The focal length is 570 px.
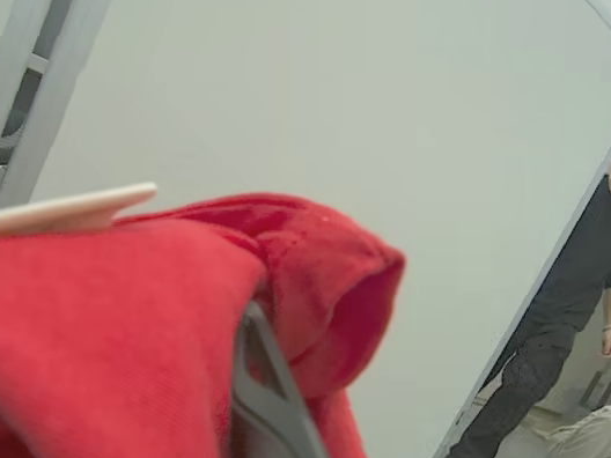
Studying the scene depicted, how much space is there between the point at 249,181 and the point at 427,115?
1.064 ft

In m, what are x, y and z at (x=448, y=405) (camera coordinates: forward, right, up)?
(1.210, 0.285, -0.362)

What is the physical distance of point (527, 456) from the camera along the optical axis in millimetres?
3105

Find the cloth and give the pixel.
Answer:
[56,406]

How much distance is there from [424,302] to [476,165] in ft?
0.82

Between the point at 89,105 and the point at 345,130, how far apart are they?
1.234 ft

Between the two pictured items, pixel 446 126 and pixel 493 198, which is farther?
pixel 493 198

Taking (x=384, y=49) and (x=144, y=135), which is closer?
(x=144, y=135)

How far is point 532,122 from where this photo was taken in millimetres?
1090

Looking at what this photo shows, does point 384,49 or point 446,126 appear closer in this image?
point 384,49

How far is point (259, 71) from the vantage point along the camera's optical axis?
75.5 centimetres

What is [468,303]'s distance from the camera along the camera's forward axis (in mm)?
1144

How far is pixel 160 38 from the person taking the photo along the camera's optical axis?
2.193 feet

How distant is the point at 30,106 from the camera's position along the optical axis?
0.61 metres

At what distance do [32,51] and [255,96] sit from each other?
0.937 feet

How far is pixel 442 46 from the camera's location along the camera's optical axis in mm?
922

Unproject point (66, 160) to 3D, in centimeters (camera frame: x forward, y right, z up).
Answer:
(64.1, -28.2, 8.3)

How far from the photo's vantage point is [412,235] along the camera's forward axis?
1.00m
